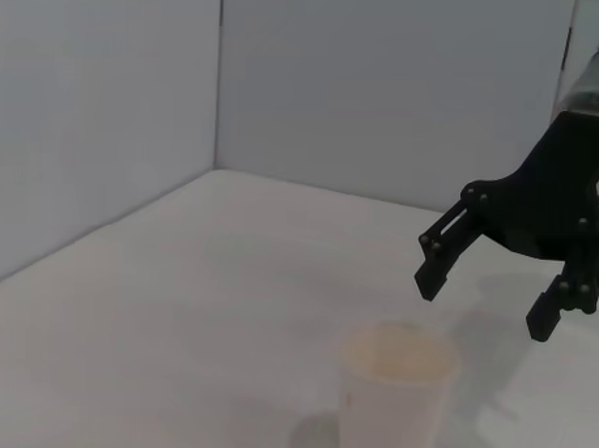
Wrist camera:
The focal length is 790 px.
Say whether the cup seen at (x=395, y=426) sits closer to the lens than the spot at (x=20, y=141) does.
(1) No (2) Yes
2

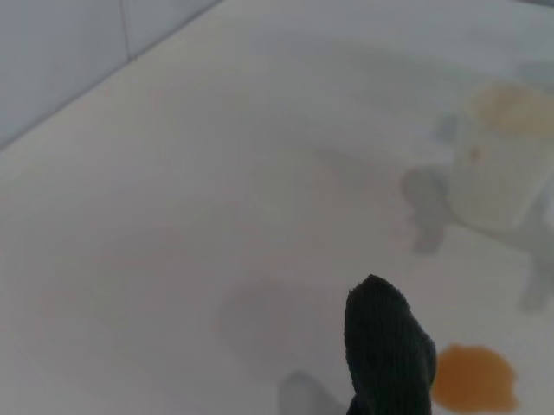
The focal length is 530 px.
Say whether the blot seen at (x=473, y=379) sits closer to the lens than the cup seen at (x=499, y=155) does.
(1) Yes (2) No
1

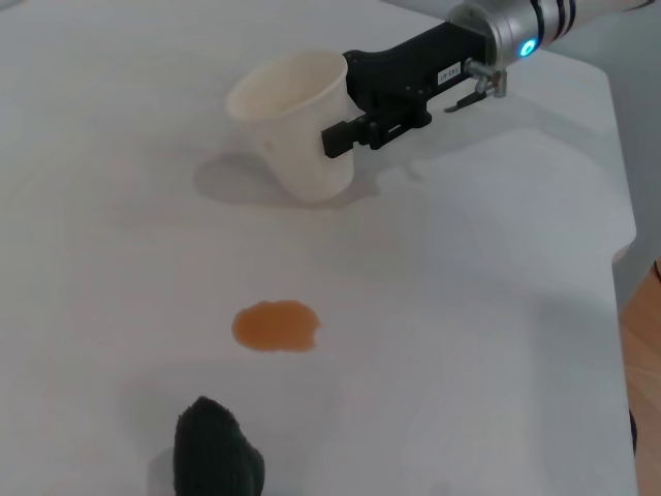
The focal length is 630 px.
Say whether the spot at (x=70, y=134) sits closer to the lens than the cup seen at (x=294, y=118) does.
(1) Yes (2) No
2

